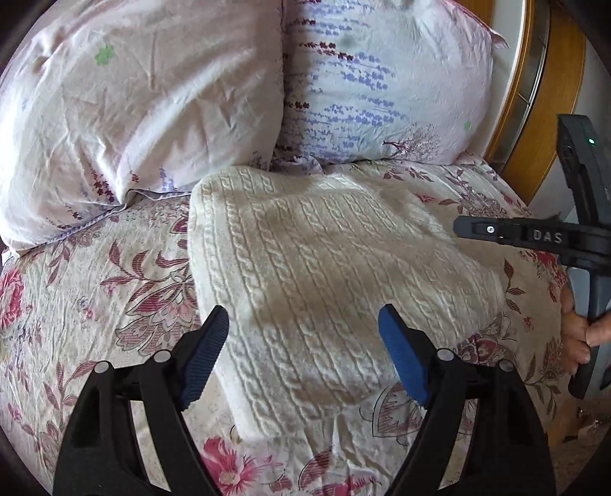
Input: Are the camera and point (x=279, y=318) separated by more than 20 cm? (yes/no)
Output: No.
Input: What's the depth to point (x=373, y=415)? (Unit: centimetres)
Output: It's 13.0 cm away.
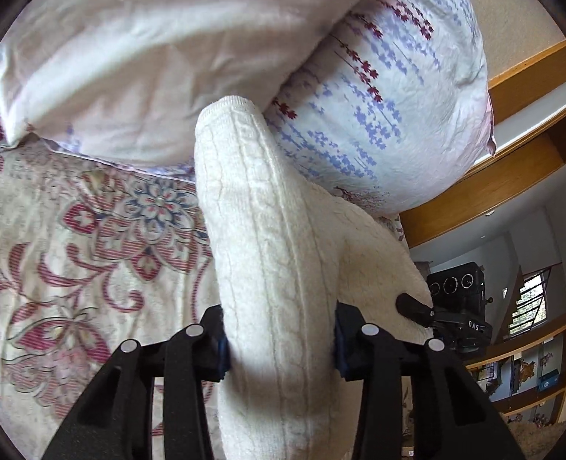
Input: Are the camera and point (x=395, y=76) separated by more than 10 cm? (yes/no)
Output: Yes.
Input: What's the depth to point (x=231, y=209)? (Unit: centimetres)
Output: It's 9.4 cm away.
